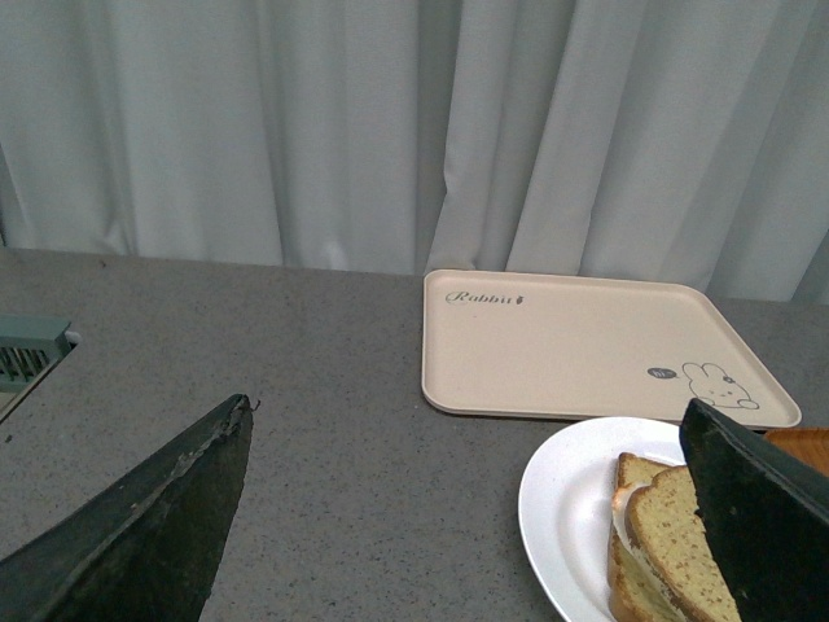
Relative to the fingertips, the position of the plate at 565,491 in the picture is lower.
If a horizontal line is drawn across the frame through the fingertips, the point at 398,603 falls below it.
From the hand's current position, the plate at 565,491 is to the right.
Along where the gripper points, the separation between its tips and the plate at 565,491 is 8 inches.
